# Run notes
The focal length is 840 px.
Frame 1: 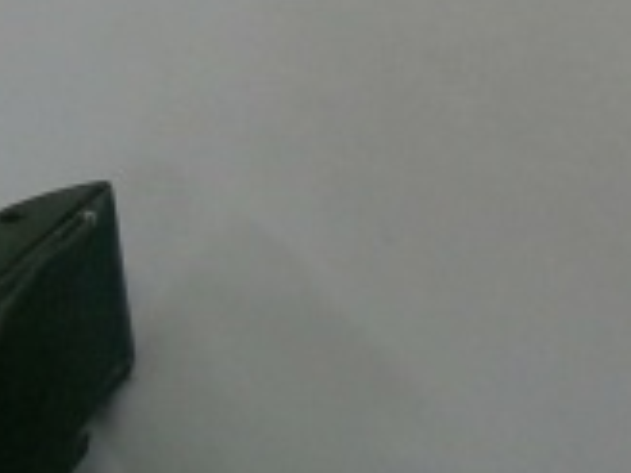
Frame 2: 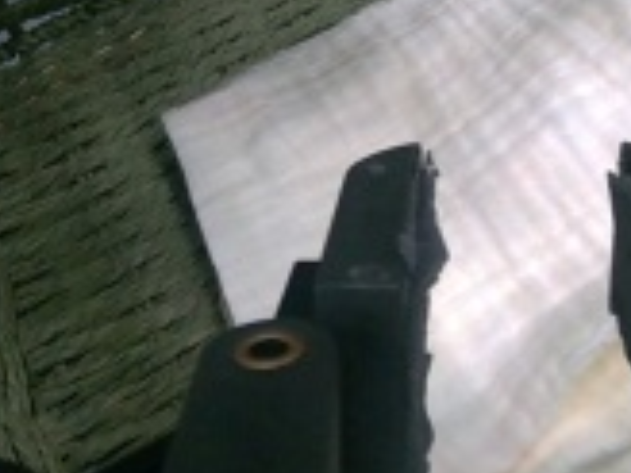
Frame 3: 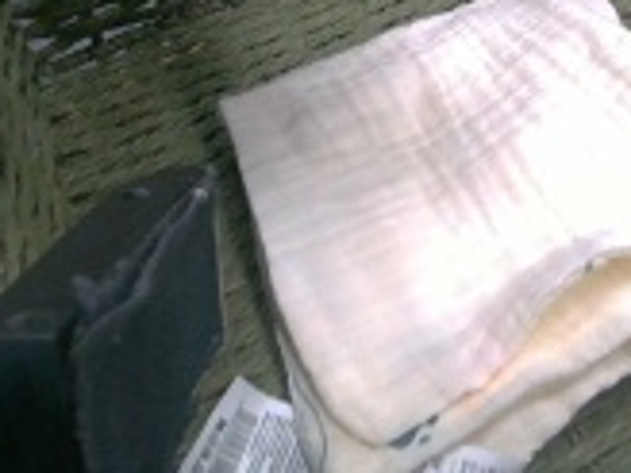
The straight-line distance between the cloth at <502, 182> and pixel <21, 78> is 0.170 meters.
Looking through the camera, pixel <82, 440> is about 0.071 meters away.
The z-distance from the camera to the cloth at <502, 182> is 0.236 meters.
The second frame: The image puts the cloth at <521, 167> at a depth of 0.193 meters.
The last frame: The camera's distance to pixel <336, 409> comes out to 0.218 meters.
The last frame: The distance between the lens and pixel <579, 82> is 0.239 meters.
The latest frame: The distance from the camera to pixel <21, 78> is 0.300 meters.
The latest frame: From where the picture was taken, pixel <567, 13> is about 0.253 meters away.
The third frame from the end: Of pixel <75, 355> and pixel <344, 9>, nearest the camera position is pixel <75, 355>.
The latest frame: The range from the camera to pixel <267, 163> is 0.253 meters.
